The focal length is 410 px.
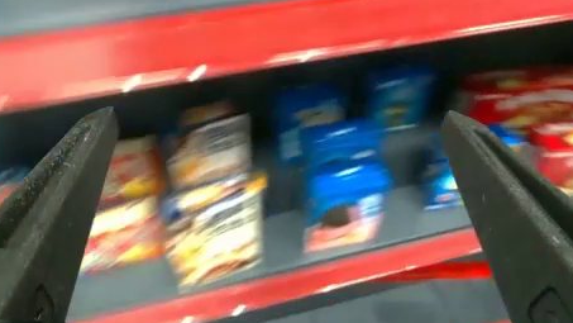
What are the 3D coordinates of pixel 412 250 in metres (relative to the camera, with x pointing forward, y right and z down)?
(0.657, 0.188, 0.133)

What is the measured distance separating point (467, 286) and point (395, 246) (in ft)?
1.63

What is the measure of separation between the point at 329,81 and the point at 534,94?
13.38 inches

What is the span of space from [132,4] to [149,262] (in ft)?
1.41

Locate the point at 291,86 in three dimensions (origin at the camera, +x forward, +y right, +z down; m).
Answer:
(0.676, 0.006, -0.120)

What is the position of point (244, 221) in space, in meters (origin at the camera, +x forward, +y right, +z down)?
(0.521, -0.054, 0.074)

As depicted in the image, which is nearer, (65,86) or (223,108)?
(65,86)

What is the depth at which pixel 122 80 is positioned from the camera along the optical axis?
25.1cm

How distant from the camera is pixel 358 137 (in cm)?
59.7

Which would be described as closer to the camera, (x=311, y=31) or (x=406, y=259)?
(x=311, y=31)

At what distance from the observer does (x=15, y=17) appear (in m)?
0.25

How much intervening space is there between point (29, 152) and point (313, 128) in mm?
470

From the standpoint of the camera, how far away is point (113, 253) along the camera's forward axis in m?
0.56

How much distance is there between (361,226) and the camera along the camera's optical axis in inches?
23.70

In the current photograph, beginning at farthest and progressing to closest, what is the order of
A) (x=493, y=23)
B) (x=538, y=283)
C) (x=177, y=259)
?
(x=177, y=259)
(x=493, y=23)
(x=538, y=283)

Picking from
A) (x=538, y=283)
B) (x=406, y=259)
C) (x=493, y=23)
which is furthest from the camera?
(x=406, y=259)

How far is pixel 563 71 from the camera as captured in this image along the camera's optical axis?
0.75m

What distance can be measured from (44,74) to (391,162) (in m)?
0.60

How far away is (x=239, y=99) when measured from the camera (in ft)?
2.29

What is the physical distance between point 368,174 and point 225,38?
1.097 ft

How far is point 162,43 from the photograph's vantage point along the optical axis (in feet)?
0.82

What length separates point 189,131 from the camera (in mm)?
557

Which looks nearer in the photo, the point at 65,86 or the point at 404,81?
the point at 65,86
